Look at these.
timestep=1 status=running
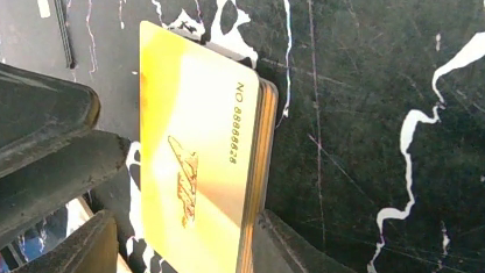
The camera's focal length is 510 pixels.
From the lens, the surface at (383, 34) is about 10.8 cm away.
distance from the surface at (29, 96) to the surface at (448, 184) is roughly 11.5 cm
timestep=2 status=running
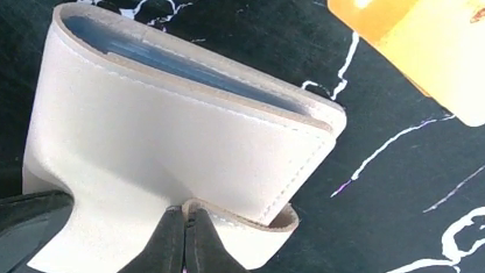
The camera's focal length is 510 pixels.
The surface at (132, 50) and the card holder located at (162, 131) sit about 2.3 cm from each other.
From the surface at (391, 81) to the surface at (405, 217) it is 5.6 cm.
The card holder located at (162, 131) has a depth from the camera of 13.4 cm.
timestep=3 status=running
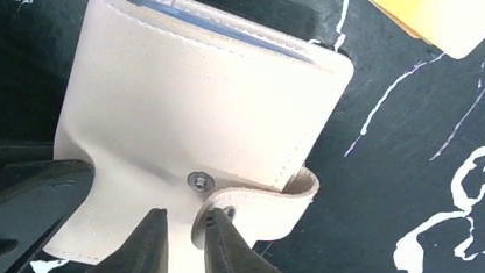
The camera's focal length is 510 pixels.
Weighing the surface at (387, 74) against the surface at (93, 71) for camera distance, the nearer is the surface at (93, 71).
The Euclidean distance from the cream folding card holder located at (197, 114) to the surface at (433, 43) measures 7.1 cm.
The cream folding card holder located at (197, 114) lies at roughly 14.9 cm from the camera.
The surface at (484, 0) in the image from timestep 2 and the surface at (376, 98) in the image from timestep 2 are 3.5 cm apart.
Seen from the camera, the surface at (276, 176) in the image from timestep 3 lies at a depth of 16.2 cm.
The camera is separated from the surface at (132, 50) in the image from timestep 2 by 12.4 cm.
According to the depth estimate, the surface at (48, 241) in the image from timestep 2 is 15.5 cm from the camera.
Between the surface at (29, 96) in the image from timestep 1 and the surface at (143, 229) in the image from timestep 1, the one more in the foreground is the surface at (29, 96) in the image from timestep 1.
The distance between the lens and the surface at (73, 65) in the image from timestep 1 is 22.3 cm.
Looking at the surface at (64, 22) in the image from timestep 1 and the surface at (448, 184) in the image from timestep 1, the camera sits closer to the surface at (448, 184) in the image from timestep 1.
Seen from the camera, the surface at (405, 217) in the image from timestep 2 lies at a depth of 16.8 cm.
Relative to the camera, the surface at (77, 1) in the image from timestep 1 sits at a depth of 20.2 cm.
